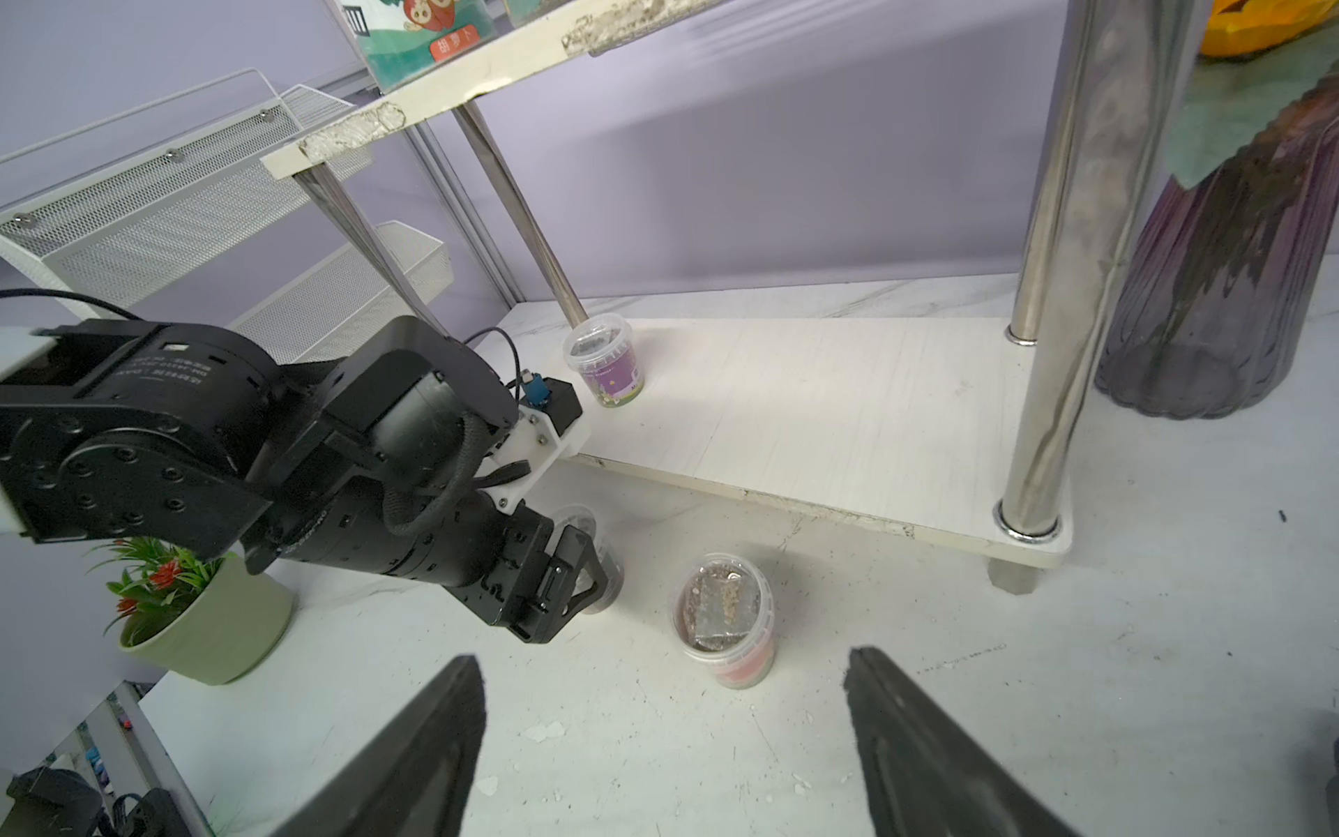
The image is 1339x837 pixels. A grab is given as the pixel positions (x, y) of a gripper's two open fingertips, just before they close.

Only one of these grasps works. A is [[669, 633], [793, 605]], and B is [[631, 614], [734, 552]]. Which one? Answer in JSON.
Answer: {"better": "A", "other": "slips"}

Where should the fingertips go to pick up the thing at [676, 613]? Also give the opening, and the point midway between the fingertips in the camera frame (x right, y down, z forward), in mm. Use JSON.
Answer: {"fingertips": [[674, 663], [785, 592]], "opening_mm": 87, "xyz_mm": [46, 138, 318]}

